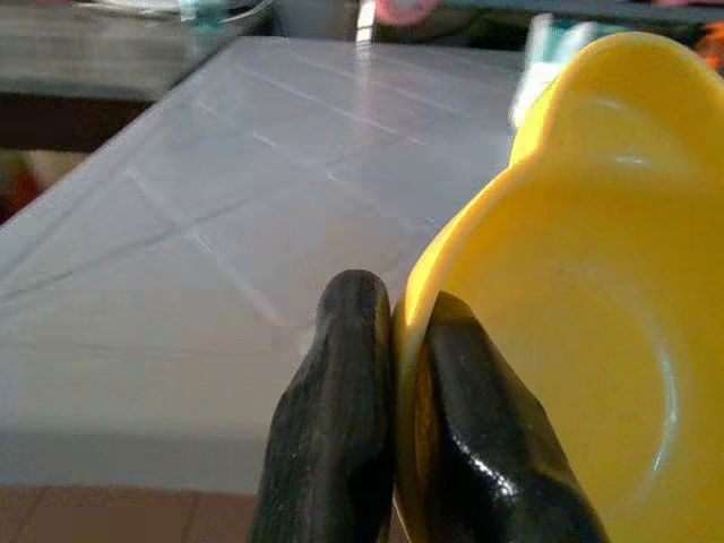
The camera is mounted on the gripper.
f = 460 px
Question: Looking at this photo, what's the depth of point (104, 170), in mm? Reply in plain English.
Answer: In camera coordinates, point (104, 170) has a depth of 323 millimeters.

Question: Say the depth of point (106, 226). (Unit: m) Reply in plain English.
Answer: In this image, the depth of point (106, 226) is roughly 0.263 meters.

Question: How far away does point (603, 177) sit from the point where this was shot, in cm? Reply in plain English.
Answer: From where the picture was taken, point (603, 177) is about 12.2 centimeters away.

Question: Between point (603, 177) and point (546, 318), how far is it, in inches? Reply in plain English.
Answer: The straight-line distance between point (546, 318) and point (603, 177) is 1.6 inches.

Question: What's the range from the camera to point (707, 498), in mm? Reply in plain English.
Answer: Along the camera's viewing axis, point (707, 498) is 121 millimeters out.

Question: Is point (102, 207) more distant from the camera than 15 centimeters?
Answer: Yep

